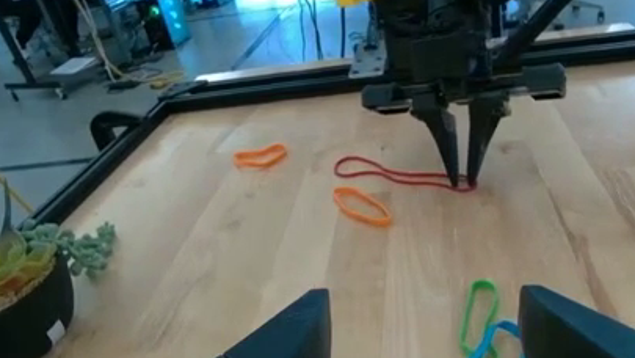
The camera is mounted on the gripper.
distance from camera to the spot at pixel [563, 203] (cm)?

40.2

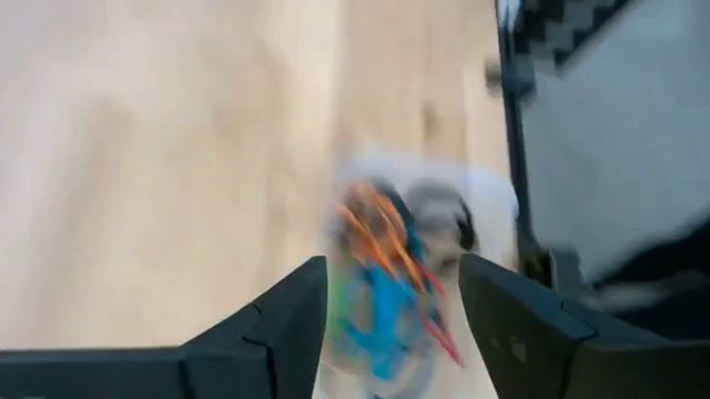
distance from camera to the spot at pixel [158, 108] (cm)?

31.0

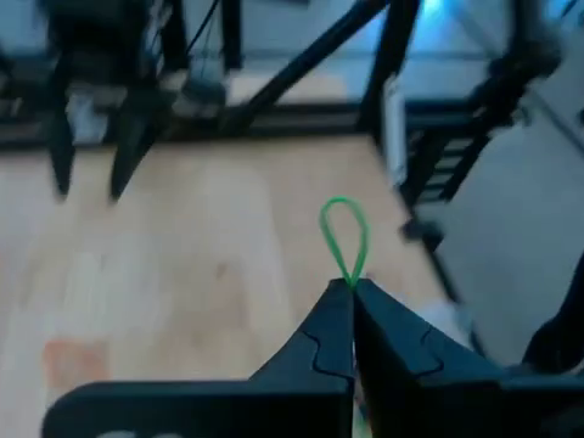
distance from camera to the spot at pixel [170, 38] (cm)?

77.3

